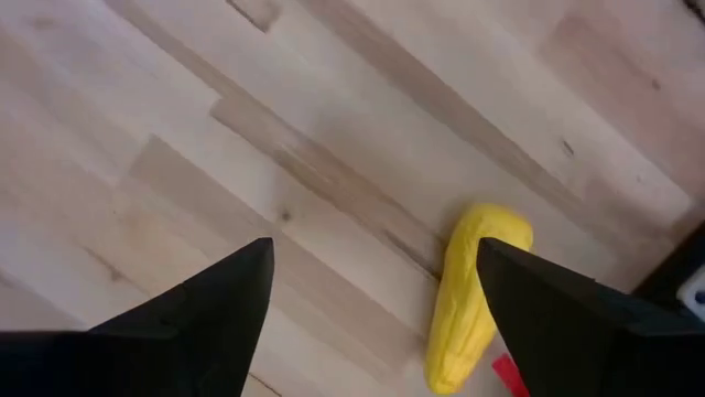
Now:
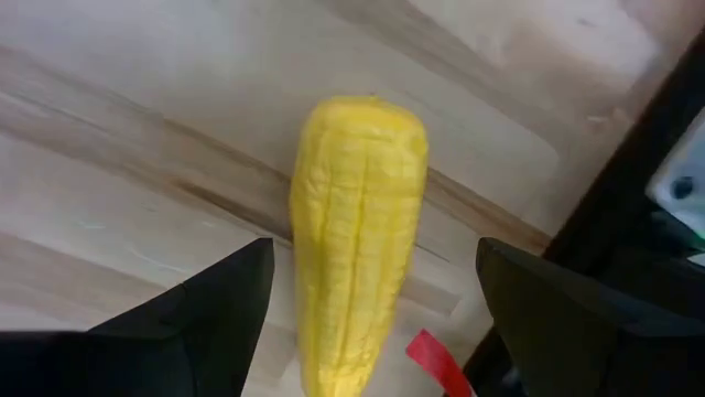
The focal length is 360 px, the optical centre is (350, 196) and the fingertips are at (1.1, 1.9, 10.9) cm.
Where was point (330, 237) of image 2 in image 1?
[473, 276]
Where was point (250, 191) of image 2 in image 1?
[419, 242]
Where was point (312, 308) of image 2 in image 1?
[451, 313]
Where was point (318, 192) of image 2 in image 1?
[472, 252]
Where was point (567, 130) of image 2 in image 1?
[624, 244]
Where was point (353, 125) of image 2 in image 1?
[496, 222]
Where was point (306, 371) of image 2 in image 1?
[434, 357]
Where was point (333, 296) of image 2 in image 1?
[468, 309]
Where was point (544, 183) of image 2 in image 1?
[604, 276]
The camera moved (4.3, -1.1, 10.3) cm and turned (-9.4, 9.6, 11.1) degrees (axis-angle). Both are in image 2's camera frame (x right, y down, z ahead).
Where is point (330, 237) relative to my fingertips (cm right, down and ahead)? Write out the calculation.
Same point in image 1: (473, 276)
Lens distortion: small
Corrected for the turn = (473, 276) rotated by (9.4, -9.6, -11.1) degrees = (414, 196)
Parallax in x = 414 - 330 = 84 px
Pixels from centre = 414 - 350 = 64 px
Depth = (focal length · move right - pixels from centre · move ahead) / parallax = (360 · 4.3 - 64 · 10.3) / 84 = (1548 - 659.2) / 84 = 888.8 / 84 = 10.6 cm
Right of the camera = (x - centre x) · depth / focal length = (330 - 350) · 10.6 / 360 = -0.6 cm
Down from the camera = (y - centre y) · depth / focal length = (237 - 196) · 10.6 / 360 = 1.2 cm
From the fingertips = (right, down, depth) - fingertips = (-0.6, 1.2, 10.6) - (1.1, 1.9, 10.9) = (-1.7, -0.7, -0.3) cm
Would closing now pinch that exact spot? yes
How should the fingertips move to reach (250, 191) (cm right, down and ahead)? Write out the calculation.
Same point in image 1: (419, 242)
Lens distortion: small
Corrected for the turn = (419, 242) rotated by (9.4, -9.6, -11.1) degrees = (360, 175)
Parallax in x = 360 - 250 = 110 px
Pixels from centre = 360 - 350 = 10 px
Depth = (focal length · move right - pixels from centre · move ahead) / parallax = (360 · 4.3 - 10 · 10.3) / 110 = (1548 - 103) / 110 = 1445 / 110 = 13.1 cm
Right of the camera = (x - centre x) · depth / focal length = (250 - 350) · 13.1 / 360 = -3.6 cm
Down from the camera = (y - centre y) · depth / focal length = (191 - 196) · 13.1 / 360 = -0.2 cm
From the fingertips = (right, down, depth) - fingertips = (-3.6, -0.2, 13.1) - (1.1, 1.9, 10.9) = (-4.7, -2.1, 2.2) cm
Would closing now pinch that exact spot? no
